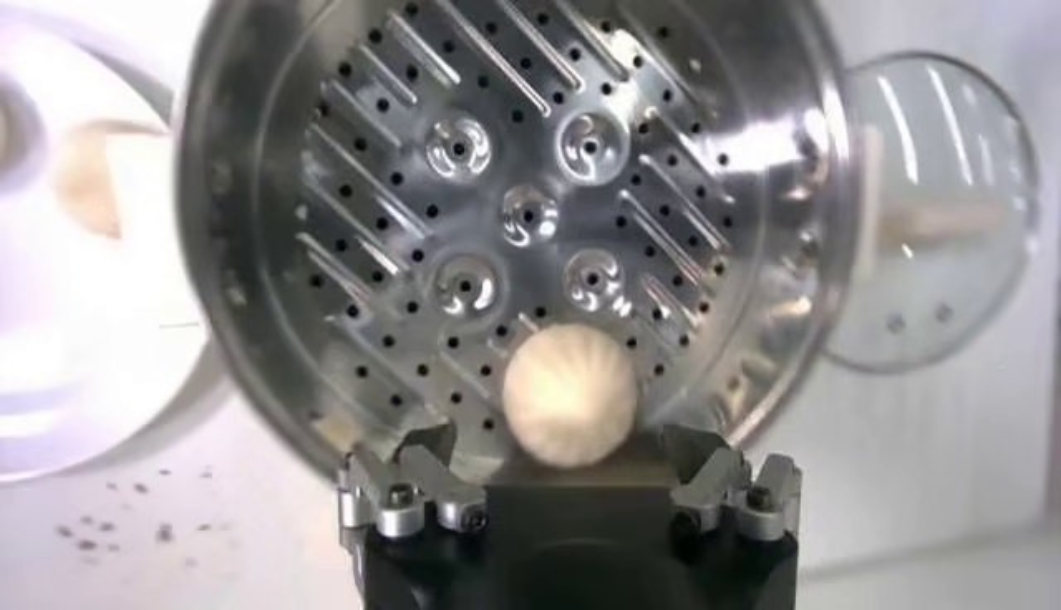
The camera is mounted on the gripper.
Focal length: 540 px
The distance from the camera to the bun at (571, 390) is 27.4 cm.
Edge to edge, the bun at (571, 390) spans 7.2 cm.
